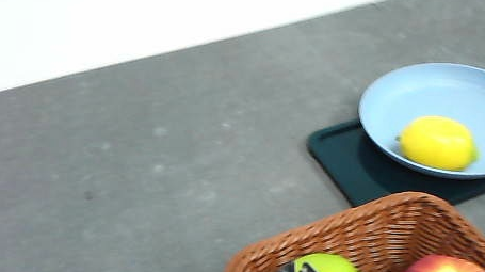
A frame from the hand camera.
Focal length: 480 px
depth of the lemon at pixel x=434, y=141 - 484 mm
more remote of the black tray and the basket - the black tray
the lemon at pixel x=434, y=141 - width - 73 mm
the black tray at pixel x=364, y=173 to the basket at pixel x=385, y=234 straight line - 127 mm
